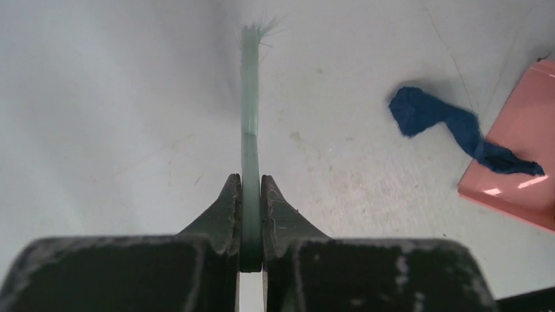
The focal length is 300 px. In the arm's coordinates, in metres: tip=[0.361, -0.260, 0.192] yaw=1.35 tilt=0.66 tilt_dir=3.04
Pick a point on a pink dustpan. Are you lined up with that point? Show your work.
Pink dustpan: at (518, 194)
Spot straight below the gripper: (274, 124)
Error right in the picture ~ 0.255 m
Error up in the picture ~ -0.072 m
Picture right, in the arm's axes = (cos(yaw), sin(yaw)) = (cos(1.35), sin(1.35)) = (0.219, 0.976)
Picture up, in the arm's axes = (-sin(yaw), cos(yaw)) = (-0.976, 0.219)
Move = error right * picture right + error up * picture up = 0.255 * (0.219, 0.976) + (-0.072) * (-0.976, 0.219) = (0.126, 0.233) m
Target = tip + move = (0.361, -0.260) + (0.126, 0.233) = (0.487, -0.027) m
Distance to move = sqrt(0.126**2 + 0.233**2) = 0.265 m
Lined up (within 0.02 m)? 0.265 >= 0.02, so no
